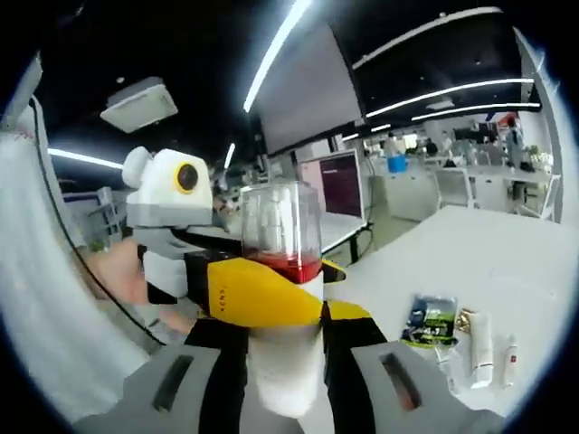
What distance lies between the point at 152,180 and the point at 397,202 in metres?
3.088

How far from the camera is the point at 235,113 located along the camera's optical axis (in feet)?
11.058

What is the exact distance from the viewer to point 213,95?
256.1 cm

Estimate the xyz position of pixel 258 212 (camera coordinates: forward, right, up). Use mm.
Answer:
(85, -13, 2)

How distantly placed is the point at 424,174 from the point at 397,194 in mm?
617

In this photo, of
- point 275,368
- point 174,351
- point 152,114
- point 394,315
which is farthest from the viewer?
point 152,114

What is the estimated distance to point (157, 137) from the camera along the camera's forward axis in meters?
3.125

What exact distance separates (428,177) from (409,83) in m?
2.675

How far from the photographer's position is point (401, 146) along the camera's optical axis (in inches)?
165.24

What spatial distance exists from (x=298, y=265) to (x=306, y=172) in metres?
0.771

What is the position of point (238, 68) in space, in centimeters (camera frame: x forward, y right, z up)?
(208.0, -69.0, 215.8)

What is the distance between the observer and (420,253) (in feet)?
1.773

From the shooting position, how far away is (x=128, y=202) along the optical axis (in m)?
0.121

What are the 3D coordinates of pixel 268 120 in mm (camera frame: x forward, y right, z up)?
(828, -86, 462)

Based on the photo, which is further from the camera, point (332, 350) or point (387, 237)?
point (387, 237)

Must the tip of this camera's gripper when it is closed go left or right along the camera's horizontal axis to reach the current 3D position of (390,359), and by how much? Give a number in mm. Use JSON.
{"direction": "right", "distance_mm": 27}

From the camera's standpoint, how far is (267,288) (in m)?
0.069

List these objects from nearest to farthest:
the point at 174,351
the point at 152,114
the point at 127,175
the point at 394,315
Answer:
the point at 174,351 < the point at 127,175 < the point at 394,315 < the point at 152,114

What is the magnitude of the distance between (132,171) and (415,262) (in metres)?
0.695

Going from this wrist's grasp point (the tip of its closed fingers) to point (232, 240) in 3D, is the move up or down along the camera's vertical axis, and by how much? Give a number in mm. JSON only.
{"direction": "up", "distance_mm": 37}

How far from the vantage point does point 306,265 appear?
8.4cm

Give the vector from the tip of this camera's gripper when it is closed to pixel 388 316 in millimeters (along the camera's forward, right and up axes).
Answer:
(227, 225, -172)

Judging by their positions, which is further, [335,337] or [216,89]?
[216,89]

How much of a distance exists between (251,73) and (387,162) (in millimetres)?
2583

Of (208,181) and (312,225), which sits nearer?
(312,225)

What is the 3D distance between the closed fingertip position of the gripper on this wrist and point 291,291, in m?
0.065

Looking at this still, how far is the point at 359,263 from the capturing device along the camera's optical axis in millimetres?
623
